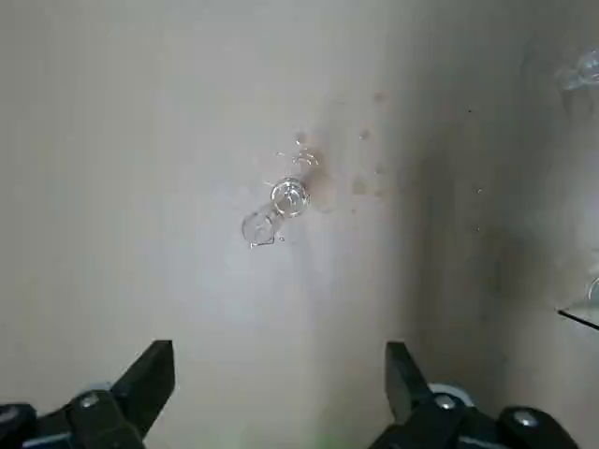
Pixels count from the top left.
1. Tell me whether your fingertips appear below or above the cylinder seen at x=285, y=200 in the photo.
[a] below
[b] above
a
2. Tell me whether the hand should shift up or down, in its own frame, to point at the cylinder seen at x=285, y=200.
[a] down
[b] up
b
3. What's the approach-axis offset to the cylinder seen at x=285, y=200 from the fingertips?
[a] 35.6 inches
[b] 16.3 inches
b
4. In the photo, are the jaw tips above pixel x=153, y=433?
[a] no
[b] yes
b
